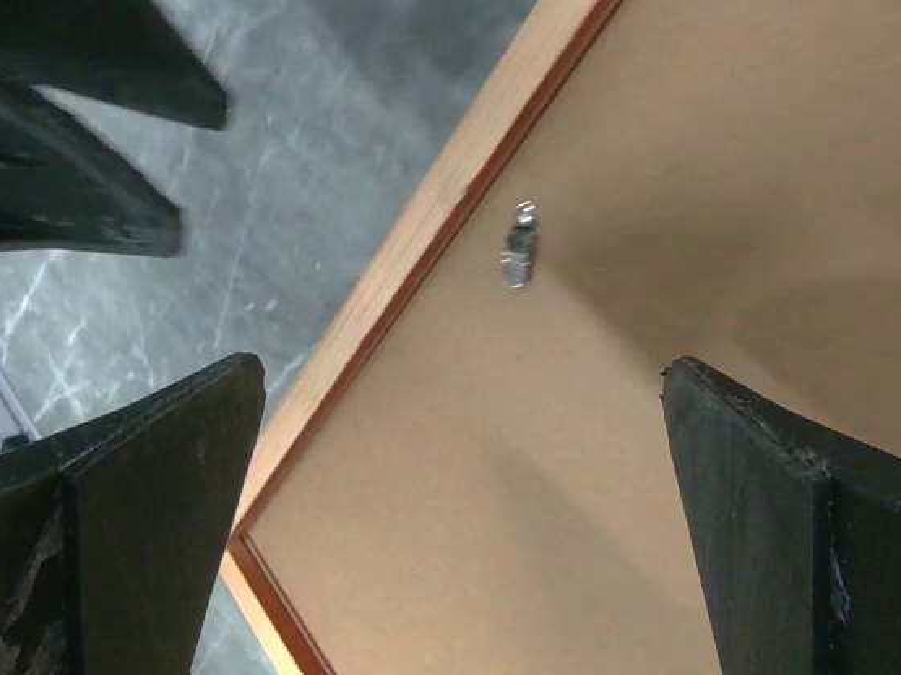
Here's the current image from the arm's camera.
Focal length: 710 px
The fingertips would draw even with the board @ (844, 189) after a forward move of 3.5 cm.
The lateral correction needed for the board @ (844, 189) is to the right.
